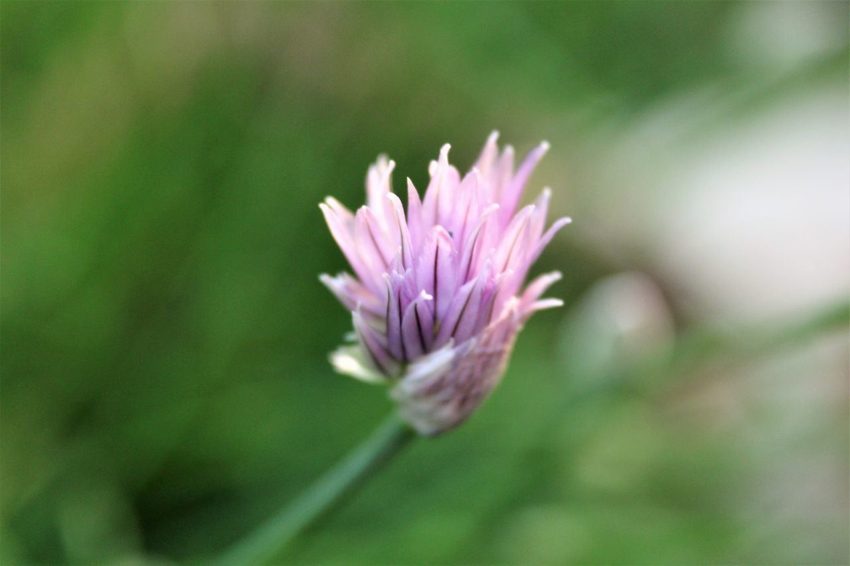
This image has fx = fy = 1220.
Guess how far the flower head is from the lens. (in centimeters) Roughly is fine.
11 centimeters
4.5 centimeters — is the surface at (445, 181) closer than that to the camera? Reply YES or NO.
NO
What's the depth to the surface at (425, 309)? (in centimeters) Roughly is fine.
11 centimeters
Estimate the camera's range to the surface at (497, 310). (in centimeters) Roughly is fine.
11 centimeters
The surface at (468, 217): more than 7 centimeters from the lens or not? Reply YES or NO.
YES
